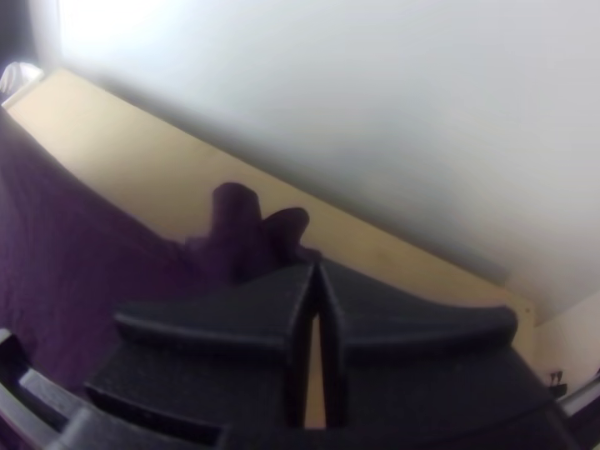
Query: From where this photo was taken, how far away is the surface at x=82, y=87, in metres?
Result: Roughly 0.454 m from the viewpoint.
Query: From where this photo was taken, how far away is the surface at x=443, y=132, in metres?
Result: Roughly 0.354 m from the viewpoint.
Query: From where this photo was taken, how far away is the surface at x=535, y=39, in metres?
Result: Roughly 0.195 m from the viewpoint.
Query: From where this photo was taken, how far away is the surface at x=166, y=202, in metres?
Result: Roughly 0.358 m from the viewpoint.
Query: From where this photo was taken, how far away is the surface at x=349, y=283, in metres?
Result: Roughly 0.070 m from the viewpoint.
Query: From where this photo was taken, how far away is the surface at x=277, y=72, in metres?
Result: Roughly 0.398 m from the viewpoint.
